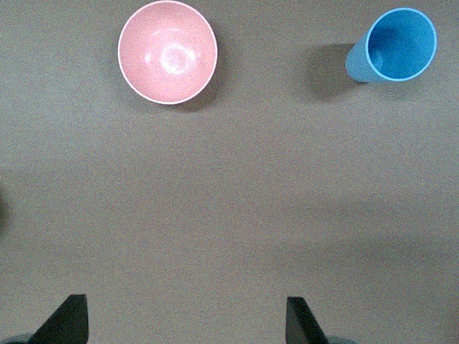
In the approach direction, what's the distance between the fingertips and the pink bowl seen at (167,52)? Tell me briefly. Something like 0.354 m.
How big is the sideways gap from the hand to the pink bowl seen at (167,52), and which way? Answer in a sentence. I'd say 0.051 m left.
